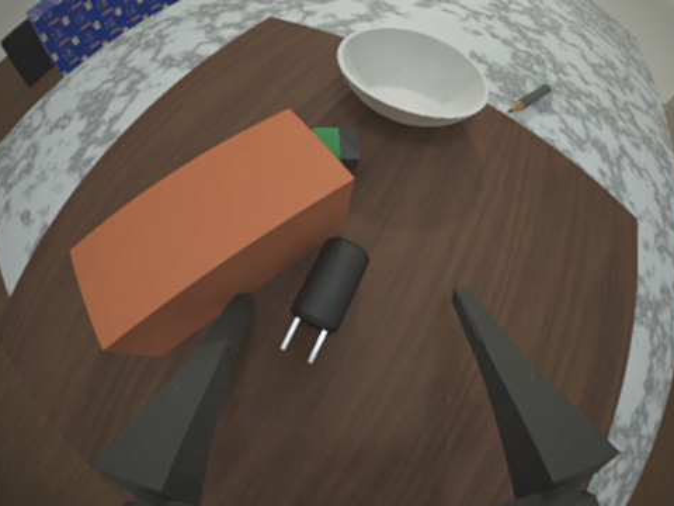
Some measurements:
The photo places the block at pixel (209,235) at a depth of 0.10 m.
The photo places the charger at pixel (329,288) at a depth of 0.13 m.
The photo places the pencil at pixel (530,99) at a depth of 0.21 m.
The photo places the bowl at pixel (412,76) at a depth of 0.21 m.
The photo places the point at (180,311) at a depth of 0.11 m.
The photo places the plug at pixel (340,145) at a depth of 0.16 m.
